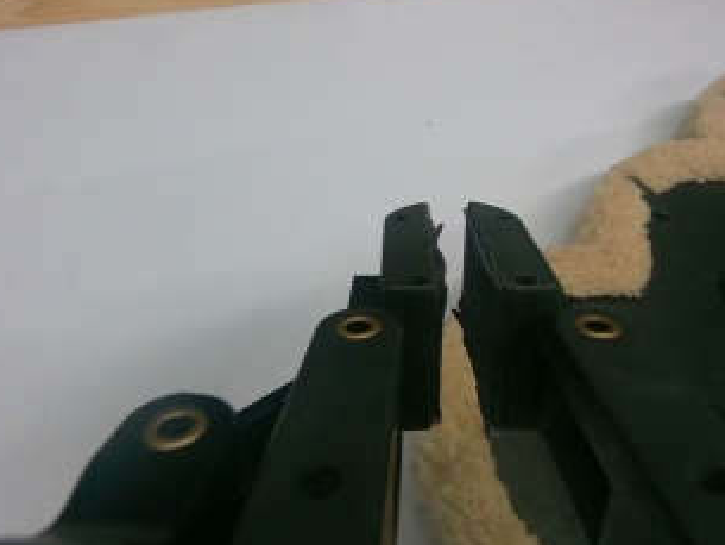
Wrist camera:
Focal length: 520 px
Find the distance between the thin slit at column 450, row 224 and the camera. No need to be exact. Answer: about 21 centimeters
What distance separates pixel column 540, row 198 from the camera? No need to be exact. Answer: about 22 centimeters
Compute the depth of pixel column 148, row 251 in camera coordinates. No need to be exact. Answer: about 19 centimeters
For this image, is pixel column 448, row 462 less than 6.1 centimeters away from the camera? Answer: no
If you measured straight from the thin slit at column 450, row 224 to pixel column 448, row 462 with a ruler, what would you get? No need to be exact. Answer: about 10 centimeters
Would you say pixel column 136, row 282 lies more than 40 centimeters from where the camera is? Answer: no
